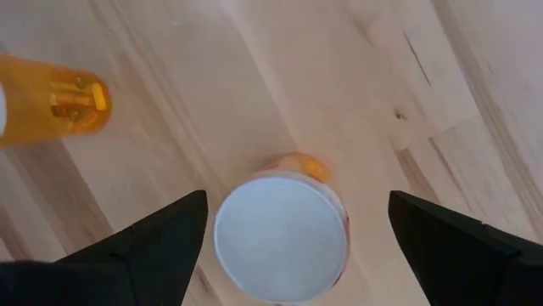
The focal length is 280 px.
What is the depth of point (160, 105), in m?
0.160
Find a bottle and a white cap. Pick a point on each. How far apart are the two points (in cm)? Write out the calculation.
Bottle: at (55, 102), depth ≈ 13.1 cm
White cap: at (282, 243), depth ≈ 9.0 cm
Offset in the image plane ≈ 12.0 cm
Depth offset = 13.1 − 9.0 = 4.1 cm
Distance = √(offset in the image plane² + depth offset²) = √(12.0² + 4.1²) = 12.7 cm
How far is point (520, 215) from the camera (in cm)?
13.7
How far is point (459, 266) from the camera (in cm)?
7.2
